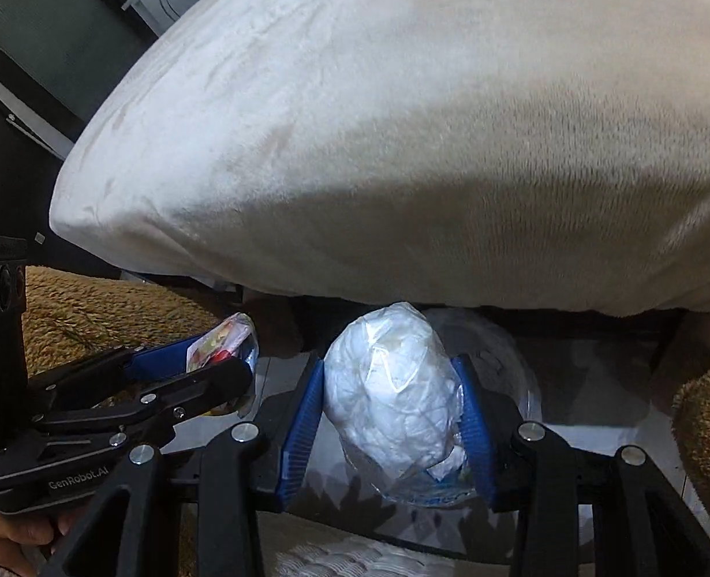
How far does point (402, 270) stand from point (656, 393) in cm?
40.3

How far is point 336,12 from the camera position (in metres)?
0.169

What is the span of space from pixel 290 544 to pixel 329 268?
33.0 cm

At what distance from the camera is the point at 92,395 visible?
14.8cm

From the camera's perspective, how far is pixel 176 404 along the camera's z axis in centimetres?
12.1

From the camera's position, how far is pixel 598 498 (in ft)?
0.185

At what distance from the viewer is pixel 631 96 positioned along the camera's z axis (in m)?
0.088

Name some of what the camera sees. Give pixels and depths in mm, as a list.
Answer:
- white wad (396, 393): 94 mm

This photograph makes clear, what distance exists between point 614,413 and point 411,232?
453mm

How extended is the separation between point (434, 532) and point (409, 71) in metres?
0.580

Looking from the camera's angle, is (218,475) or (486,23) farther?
(486,23)

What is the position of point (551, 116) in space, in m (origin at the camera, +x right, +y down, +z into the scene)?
(0.074, -0.066, 0.108)

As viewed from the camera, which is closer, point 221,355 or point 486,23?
point 486,23

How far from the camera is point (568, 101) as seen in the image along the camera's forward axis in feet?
0.336

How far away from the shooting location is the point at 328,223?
0.191m

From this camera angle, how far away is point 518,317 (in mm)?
479

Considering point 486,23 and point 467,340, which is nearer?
point 486,23

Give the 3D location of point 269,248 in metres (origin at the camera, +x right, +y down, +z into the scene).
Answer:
(-0.058, -0.027, 0.237)
